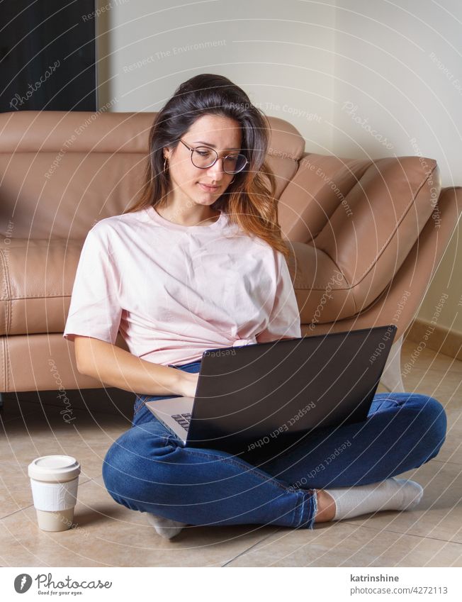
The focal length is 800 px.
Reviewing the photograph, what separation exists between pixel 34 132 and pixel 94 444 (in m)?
1.22

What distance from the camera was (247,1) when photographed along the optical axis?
333 centimetres

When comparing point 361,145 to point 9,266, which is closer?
point 9,266

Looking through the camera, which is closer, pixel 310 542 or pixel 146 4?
pixel 310 542

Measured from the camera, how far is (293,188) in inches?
95.0

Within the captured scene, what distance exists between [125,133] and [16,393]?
3.25 ft

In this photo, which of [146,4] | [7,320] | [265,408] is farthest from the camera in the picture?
[146,4]

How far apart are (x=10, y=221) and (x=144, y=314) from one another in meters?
1.12

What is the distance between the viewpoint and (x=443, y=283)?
2.84m

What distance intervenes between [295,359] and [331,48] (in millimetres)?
2528

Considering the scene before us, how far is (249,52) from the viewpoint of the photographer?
338cm

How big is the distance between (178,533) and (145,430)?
0.60ft

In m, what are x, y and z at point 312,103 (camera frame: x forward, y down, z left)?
(3.52, -0.87, -0.36)

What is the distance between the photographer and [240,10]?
3.35m

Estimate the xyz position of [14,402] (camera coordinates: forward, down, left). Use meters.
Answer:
(2.16, 0.27, 0.58)

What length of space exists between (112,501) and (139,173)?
1368 mm

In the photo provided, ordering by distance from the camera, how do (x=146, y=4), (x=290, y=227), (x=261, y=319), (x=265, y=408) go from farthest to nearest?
(x=146, y=4)
(x=290, y=227)
(x=261, y=319)
(x=265, y=408)

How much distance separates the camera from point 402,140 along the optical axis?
2939mm

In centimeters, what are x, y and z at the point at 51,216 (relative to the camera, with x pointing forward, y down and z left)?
(243, -26, 54)

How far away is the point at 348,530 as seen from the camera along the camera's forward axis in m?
1.32

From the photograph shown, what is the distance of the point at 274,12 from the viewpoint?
132 inches

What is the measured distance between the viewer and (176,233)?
1.45 m

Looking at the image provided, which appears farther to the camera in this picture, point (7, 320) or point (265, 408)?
point (7, 320)
